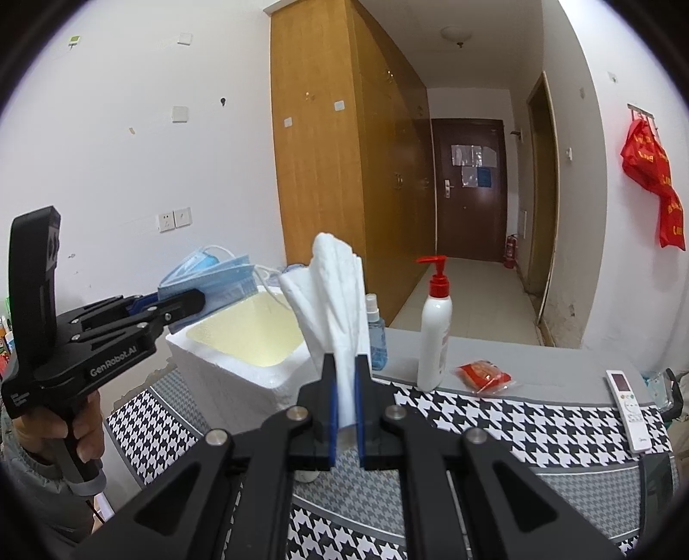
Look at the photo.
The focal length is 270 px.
What's nearer the camera in this picture, the red packet at (485,376) or the houndstooth cloth at (495,418)? -> houndstooth cloth
Estimate the distance that separates the red packet at (485,376) and the houndstooth cloth at (495,418). Give it in centimeters. Number only. -> 7.1
Need depth of the point at (206,279) from the camera. Give it in centimeters. Number only. -> 18.2
